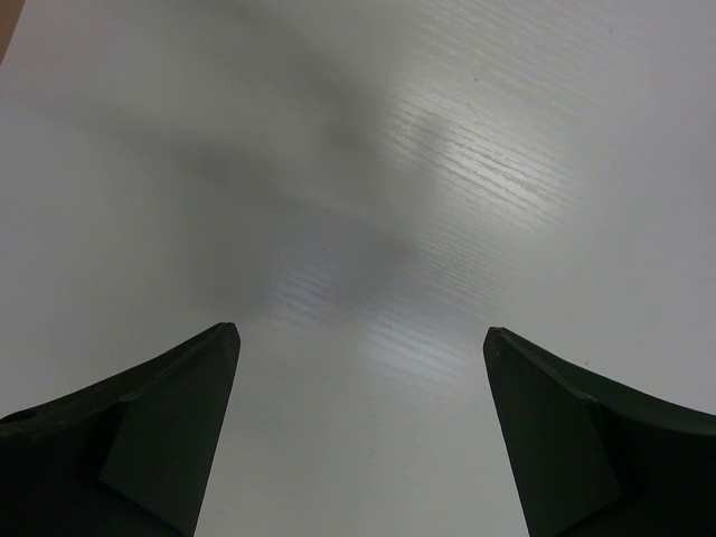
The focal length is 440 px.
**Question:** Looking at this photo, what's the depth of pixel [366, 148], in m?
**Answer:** 0.189 m

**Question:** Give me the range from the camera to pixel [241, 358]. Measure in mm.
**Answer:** 228 mm

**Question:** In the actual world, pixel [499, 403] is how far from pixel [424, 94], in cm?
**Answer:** 12.5 cm

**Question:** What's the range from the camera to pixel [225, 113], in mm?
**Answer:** 183 mm

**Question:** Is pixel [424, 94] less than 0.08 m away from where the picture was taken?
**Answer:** no

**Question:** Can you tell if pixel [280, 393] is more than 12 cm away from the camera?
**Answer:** yes

